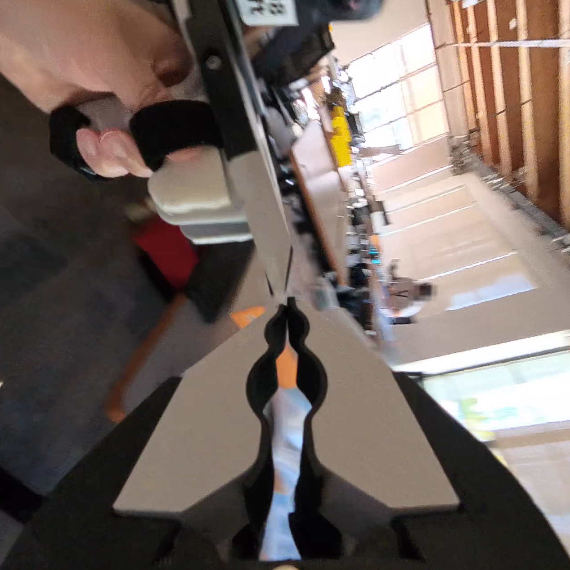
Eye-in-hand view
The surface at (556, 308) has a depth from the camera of 459 cm.
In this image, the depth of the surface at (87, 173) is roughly 22 cm.
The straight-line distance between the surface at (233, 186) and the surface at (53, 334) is 127 cm.
